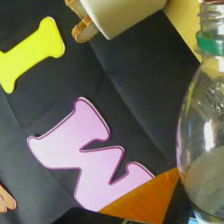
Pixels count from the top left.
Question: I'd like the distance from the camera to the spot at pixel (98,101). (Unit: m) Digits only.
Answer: 0.699

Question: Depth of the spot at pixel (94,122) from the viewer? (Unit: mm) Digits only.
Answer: 704

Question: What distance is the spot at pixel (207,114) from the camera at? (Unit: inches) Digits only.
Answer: 3.3

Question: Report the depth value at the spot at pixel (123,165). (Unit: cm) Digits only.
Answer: 68.4

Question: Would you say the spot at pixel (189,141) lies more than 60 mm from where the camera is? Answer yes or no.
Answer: Yes.

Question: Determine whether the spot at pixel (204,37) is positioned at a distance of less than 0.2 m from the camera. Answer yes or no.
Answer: Yes.

